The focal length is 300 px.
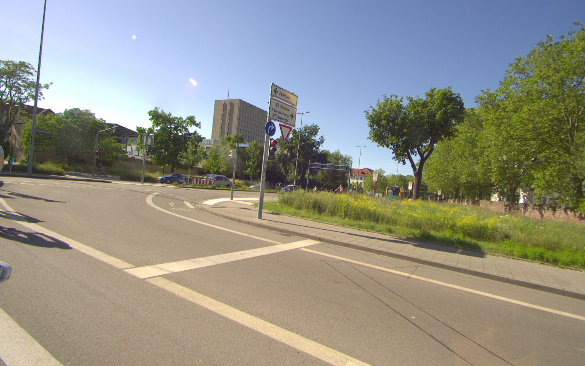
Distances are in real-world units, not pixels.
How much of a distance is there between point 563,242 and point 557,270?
2914 millimetres

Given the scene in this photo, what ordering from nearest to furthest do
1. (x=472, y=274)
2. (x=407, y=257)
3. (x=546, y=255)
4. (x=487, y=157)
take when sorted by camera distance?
1. (x=472, y=274)
2. (x=407, y=257)
3. (x=546, y=255)
4. (x=487, y=157)

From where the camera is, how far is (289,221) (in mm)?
12497

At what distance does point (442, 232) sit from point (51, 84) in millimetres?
70166

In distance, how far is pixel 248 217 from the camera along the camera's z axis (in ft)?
40.5

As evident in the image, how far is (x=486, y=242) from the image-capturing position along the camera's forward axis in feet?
35.8

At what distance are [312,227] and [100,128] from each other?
39055mm

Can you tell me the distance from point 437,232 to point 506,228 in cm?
290

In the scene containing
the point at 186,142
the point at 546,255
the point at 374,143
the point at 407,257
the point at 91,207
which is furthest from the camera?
the point at 186,142

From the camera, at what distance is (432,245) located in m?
10.4

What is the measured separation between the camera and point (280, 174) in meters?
79.4

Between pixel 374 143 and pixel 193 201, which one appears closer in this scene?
pixel 193 201

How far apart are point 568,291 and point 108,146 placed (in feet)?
154

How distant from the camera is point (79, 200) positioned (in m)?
11.9

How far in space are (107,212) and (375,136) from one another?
21.7m

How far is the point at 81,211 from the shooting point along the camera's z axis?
31.0 ft

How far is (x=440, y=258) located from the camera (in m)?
8.47

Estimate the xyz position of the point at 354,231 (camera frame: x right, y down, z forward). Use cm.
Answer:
(233, 151, 1161)

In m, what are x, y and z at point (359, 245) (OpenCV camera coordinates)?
(1.99, 1.59, 9.08)

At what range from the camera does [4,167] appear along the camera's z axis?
6.56m

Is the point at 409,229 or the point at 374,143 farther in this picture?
the point at 374,143

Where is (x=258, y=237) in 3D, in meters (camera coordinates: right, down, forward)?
(-1.05, 1.32, 8.88)

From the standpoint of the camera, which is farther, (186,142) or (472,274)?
(186,142)
